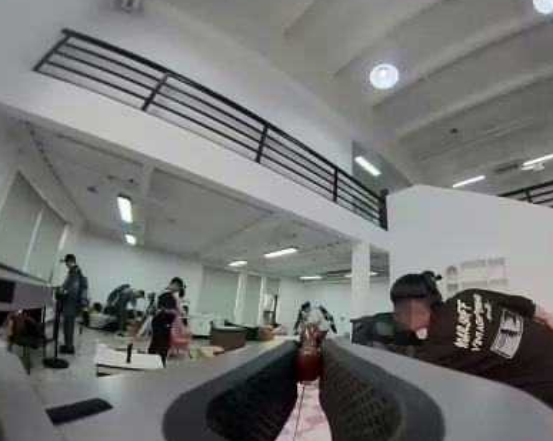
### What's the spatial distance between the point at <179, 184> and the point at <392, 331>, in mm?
I get 3173 millimeters.

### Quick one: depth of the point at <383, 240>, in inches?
Roughly 162.7 inches from the viewpoint.

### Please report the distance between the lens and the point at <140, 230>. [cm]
Looks like 530.8 centimeters.

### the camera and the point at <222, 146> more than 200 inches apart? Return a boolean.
false

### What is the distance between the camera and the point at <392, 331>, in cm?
It's roughly 101.6 centimeters from the lens.

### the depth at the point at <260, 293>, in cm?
Depth: 794.1 centimeters.

